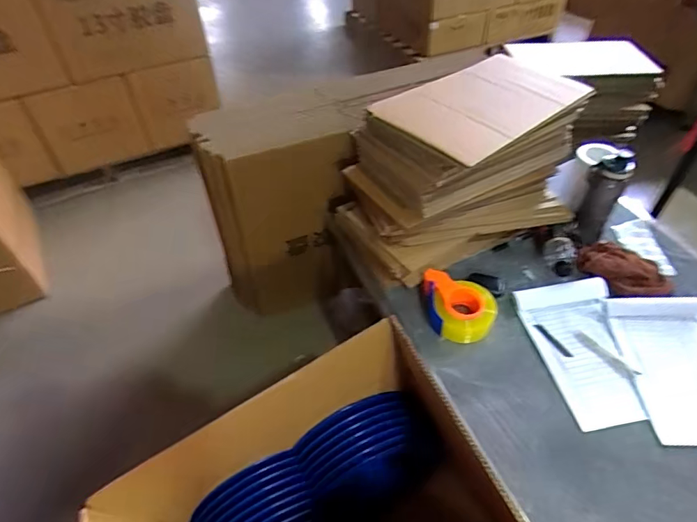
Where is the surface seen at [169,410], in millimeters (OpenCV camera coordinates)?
(-508, 425, 1317)

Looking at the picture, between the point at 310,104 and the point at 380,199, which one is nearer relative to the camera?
the point at 380,199

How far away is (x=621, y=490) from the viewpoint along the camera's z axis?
749mm

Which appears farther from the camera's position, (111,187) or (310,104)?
(111,187)

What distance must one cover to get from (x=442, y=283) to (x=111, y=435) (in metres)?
1.03

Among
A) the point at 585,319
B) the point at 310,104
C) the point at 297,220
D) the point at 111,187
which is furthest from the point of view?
the point at 111,187

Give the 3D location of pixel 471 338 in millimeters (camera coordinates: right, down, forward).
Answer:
(254, 160, 945)

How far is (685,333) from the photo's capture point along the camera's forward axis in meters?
0.95

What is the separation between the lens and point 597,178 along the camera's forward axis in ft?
3.37

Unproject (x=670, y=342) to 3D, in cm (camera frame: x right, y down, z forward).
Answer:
(66.2, 16.7, 93.7)

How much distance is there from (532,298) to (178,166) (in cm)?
169.3

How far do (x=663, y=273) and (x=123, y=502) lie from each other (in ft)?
3.97

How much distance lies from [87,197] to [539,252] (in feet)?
6.15

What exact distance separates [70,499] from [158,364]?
40.2cm

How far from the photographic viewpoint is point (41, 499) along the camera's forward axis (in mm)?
1239

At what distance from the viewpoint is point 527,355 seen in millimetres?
937

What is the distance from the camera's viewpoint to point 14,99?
161.1 centimetres

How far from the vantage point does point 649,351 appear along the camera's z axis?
0.92 meters

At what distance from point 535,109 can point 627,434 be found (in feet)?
2.08

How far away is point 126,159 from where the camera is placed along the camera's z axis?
2.01m

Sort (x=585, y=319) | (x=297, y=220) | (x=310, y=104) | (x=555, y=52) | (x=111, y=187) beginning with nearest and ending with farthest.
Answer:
(x=585, y=319)
(x=310, y=104)
(x=297, y=220)
(x=555, y=52)
(x=111, y=187)

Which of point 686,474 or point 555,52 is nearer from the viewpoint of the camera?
point 686,474

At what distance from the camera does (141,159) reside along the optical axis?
2031 millimetres
